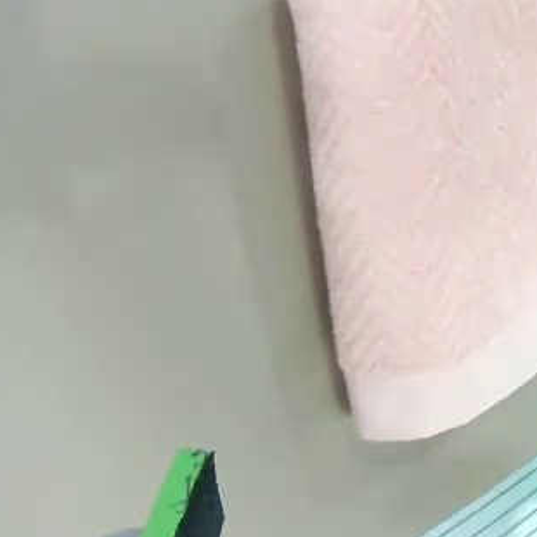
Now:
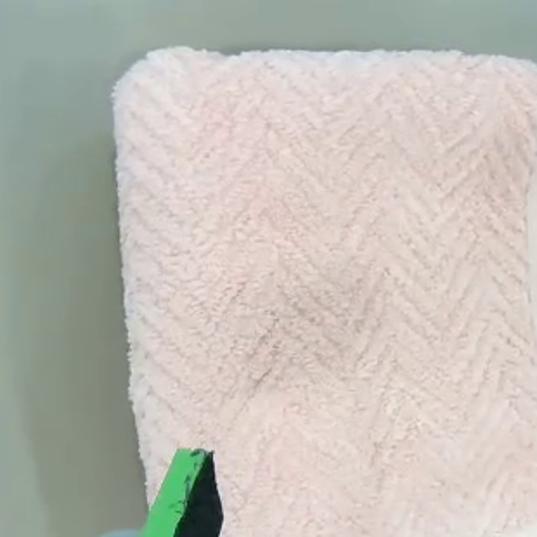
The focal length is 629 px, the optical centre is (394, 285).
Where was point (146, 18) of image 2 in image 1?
out of view
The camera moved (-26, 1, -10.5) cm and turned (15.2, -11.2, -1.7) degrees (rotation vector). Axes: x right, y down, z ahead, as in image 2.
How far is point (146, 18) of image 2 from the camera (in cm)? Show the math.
Match in image 1: out of view, so can't triangulate
Depth by eye ≈ 26.6 cm
